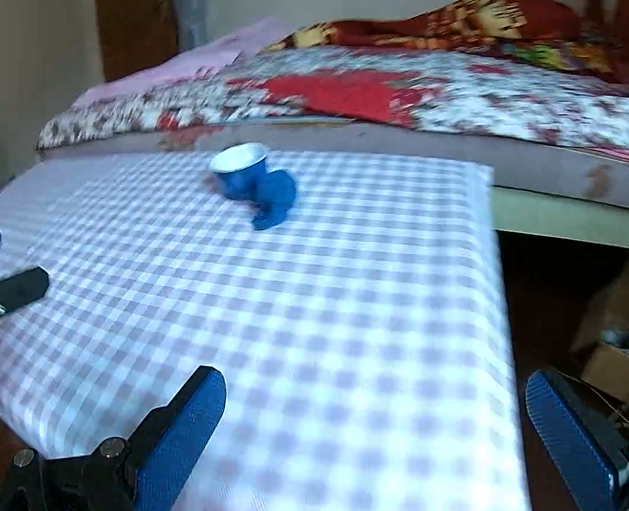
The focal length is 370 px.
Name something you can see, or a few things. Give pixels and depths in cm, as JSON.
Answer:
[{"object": "blue cup", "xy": [241, 174], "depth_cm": 45.1}]

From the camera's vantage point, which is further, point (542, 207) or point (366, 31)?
point (366, 31)

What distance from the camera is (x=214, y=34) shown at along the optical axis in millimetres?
1914

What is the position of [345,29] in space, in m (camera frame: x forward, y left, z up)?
(1.263, -0.091, 0.904)

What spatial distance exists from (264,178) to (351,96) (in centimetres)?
30.0

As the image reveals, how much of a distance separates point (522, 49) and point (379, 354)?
4.212 feet

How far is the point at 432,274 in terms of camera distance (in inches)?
12.61

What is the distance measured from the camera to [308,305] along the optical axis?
31.1cm

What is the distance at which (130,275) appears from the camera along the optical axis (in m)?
0.38

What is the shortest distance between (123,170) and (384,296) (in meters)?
0.60

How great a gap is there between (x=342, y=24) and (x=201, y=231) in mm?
1342

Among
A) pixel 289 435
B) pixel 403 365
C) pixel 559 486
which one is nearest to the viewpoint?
pixel 289 435

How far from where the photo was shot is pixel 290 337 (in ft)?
0.94

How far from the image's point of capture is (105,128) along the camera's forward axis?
0.77 m

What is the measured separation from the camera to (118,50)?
6.914 feet

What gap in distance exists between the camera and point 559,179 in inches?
21.10

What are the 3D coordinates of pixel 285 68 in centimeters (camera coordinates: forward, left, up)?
(84.1, 8.9, 46.9)

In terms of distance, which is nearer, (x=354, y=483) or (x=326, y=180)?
(x=354, y=483)
